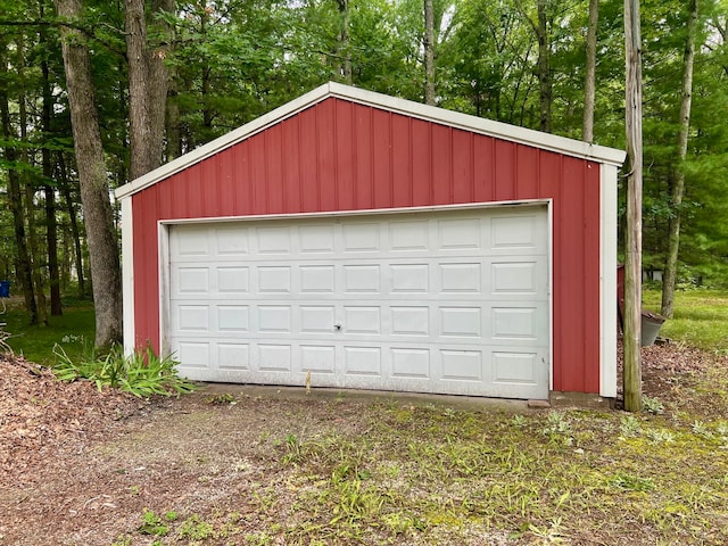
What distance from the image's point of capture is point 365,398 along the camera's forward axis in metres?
4.76

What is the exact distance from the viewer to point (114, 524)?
244cm

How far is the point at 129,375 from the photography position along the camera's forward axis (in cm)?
504

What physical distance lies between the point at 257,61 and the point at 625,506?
7741mm

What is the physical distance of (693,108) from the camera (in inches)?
344

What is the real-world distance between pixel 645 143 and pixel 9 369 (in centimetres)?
1116

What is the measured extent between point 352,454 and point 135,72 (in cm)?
629

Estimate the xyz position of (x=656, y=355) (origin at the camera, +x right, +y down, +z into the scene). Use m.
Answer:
(4.28, 1.20, 6.44)

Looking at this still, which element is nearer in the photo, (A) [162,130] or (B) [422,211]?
(B) [422,211]

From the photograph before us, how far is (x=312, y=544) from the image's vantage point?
86.9 inches

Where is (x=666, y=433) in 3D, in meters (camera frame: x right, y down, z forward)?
(2.46, 1.31, 3.59)

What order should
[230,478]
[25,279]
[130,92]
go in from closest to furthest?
1. [230,478]
2. [130,92]
3. [25,279]

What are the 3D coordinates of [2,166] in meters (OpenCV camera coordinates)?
(-6.18, -1.82, 7.54)

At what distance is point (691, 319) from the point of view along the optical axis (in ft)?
32.1

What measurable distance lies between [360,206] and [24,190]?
10.3m

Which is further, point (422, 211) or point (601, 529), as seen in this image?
point (422, 211)

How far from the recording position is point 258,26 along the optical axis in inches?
346

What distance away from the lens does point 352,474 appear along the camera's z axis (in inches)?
117

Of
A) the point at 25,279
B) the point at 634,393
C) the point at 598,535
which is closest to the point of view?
the point at 598,535

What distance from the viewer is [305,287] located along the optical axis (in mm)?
5172

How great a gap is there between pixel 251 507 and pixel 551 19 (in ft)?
37.9

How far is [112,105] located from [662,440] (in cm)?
1160

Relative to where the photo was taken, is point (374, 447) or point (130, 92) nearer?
point (374, 447)
